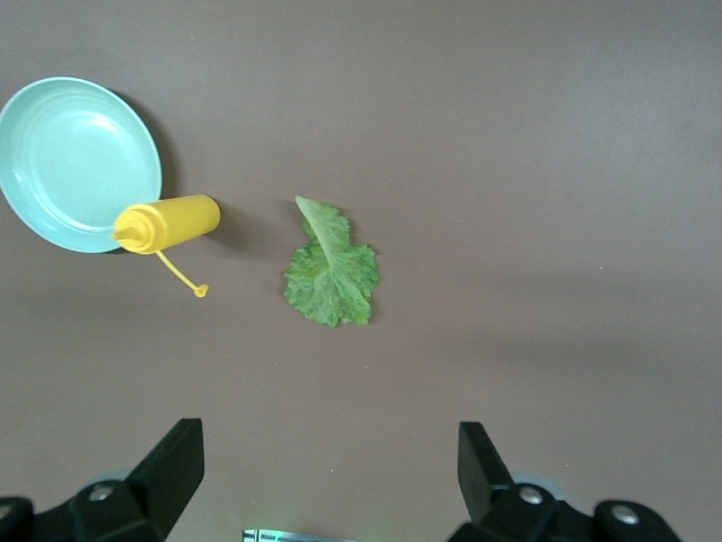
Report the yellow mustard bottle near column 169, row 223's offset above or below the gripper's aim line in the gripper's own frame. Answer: It's 78 mm up in the gripper's frame.
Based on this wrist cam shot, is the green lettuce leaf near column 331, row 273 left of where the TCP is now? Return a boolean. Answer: True
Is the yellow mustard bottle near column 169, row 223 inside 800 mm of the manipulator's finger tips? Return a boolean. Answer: True
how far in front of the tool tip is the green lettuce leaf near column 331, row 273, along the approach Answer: 364 mm ahead.
